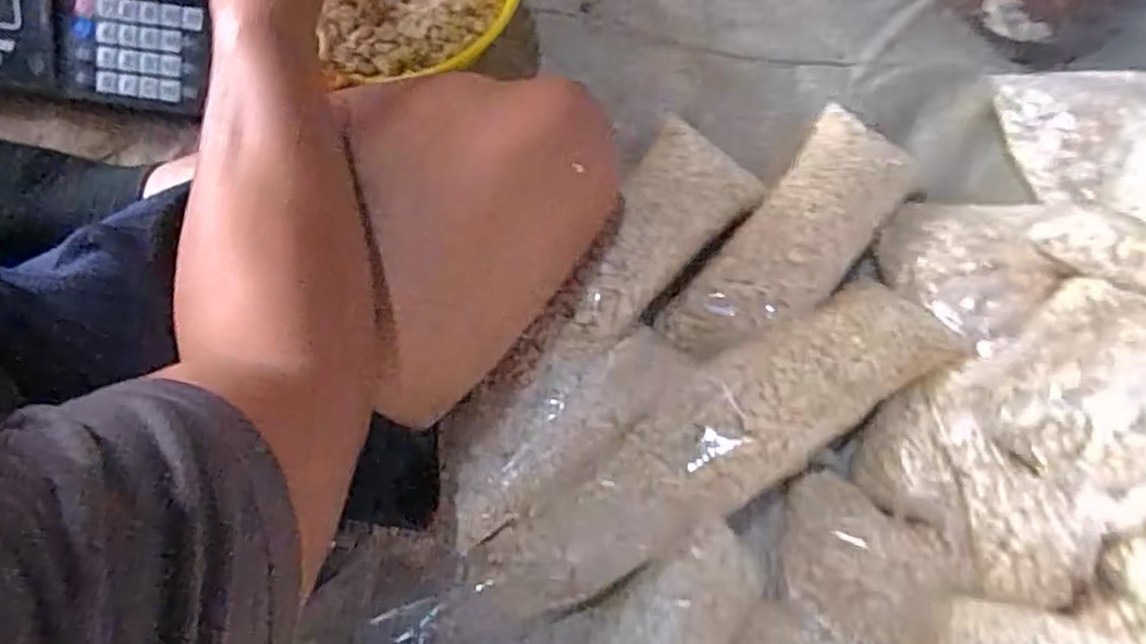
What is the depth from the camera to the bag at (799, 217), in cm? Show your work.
Edge pixels: (881, 135), (698, 359)
Actual size parallel to the image plane: about 21.4 cm
Apparent size = sqrt((881 - 698)^2 + (359 - 135)^2) = 289 px
Focal length: about 740 px
Depth = focal length * actual size / apparent size = 740 * 21.4 / 289 = 54.8 cm
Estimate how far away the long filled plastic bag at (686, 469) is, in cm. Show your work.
Edge pixels: (480, 591), (924, 311)
Actual size parallel to the image plane: about 35.1 cm
Apparent size = sqrt((924 - 480)^2 + (591 - 311)^2) = 525 px
Depth = focal length * actual size / apparent size = 740 * 35.1 / 525 = 49.5 cm
